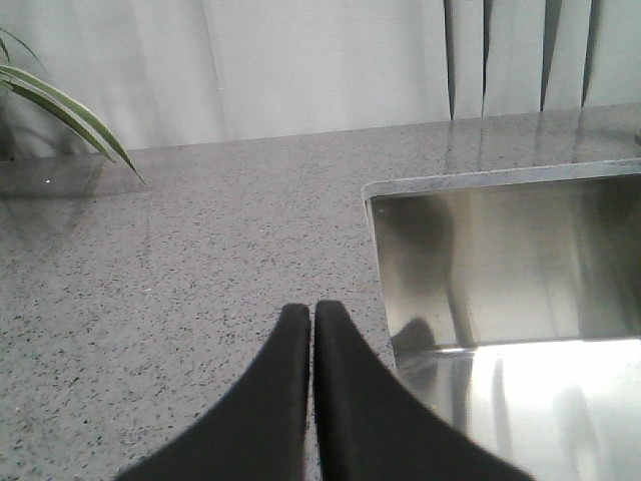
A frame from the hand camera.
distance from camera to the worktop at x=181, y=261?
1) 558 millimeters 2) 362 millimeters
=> 2)
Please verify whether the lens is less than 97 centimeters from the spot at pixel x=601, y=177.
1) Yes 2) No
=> 1)
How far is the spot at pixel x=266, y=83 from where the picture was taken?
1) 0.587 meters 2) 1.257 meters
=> 1)
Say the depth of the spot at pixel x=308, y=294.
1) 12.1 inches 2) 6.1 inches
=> 1)
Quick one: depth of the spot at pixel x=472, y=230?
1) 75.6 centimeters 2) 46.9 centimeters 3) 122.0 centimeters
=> 2)
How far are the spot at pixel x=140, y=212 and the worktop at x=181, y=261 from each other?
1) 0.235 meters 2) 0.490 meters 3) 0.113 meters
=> 3)
